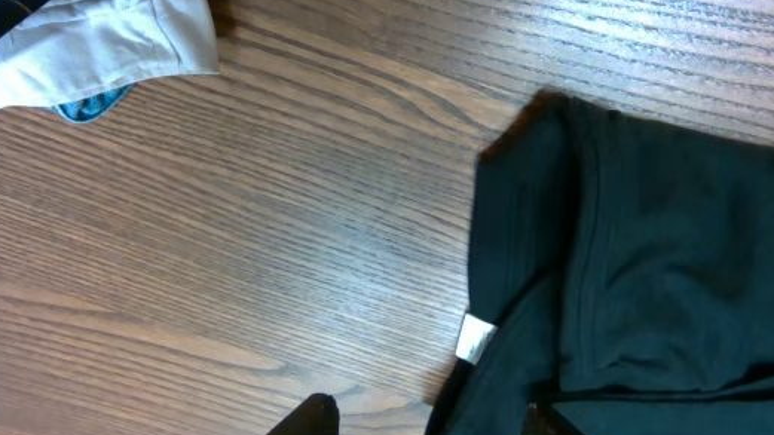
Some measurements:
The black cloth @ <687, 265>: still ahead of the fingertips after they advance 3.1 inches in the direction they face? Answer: yes
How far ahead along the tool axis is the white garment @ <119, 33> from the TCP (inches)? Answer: 3.6
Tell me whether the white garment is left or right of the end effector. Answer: left
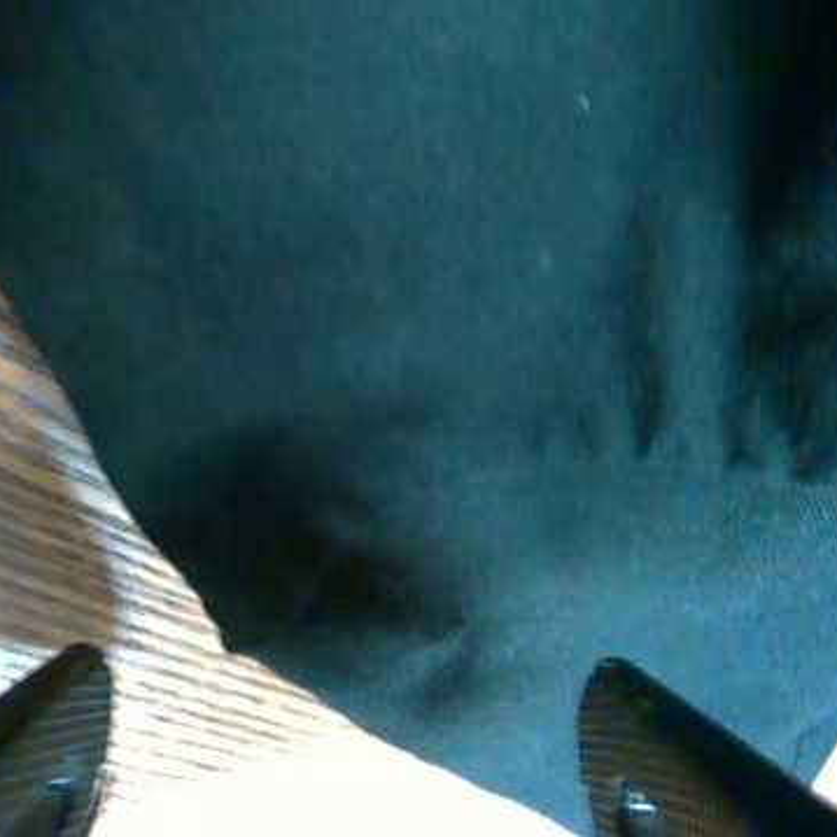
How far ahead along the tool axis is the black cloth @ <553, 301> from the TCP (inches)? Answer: 1.1
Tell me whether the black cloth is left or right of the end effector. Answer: right
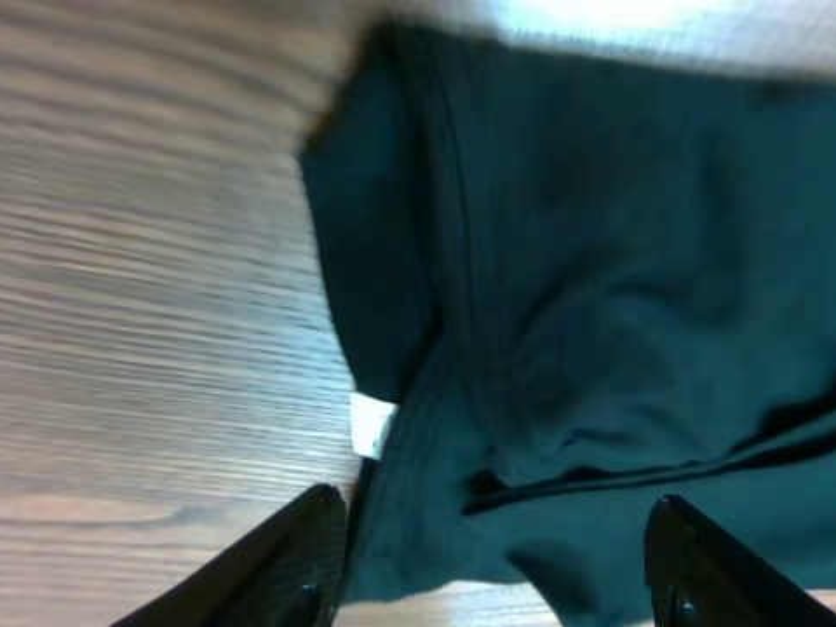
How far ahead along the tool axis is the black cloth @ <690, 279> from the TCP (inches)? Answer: 3.0
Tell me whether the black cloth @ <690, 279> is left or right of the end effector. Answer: right
